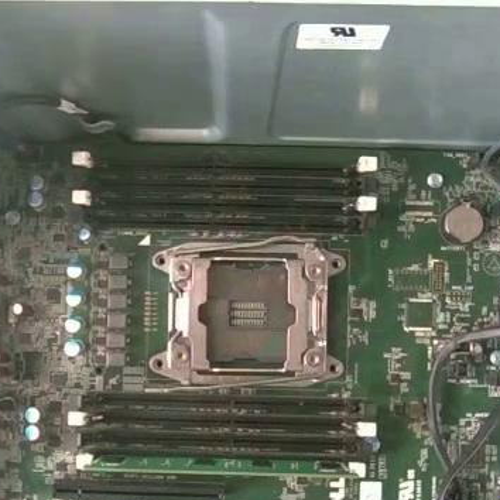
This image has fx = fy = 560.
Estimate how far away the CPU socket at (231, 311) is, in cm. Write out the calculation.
Actual span ≈ 8.5 cm
Edges: (168, 311), (326, 311)
Apparent span = 326 - 168 = 158 px
Distance = focal length * actual span / apparent span = 560 * 8.5 / 158 = 30.1 cm
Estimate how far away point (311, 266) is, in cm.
29.8
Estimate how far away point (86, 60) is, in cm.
21.9
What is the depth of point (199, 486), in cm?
29.8
